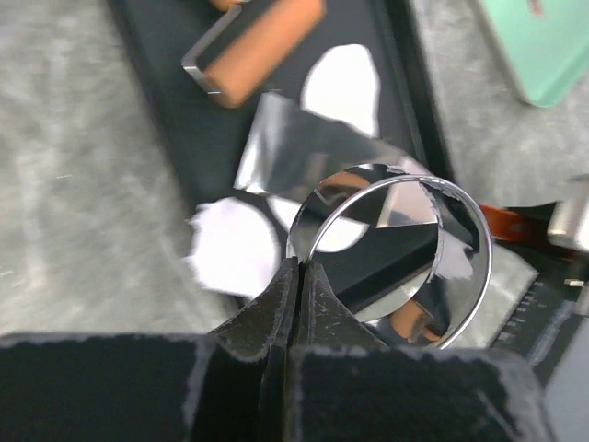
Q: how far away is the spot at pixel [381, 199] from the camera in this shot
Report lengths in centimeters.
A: 16.0
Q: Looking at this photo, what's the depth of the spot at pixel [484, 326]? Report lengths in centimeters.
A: 43.2
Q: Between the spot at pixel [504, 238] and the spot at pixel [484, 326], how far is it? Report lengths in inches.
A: 6.1
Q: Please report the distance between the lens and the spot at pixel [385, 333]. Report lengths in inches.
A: 6.5
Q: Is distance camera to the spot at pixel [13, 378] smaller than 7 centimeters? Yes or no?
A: yes
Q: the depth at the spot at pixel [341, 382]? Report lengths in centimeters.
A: 3.1
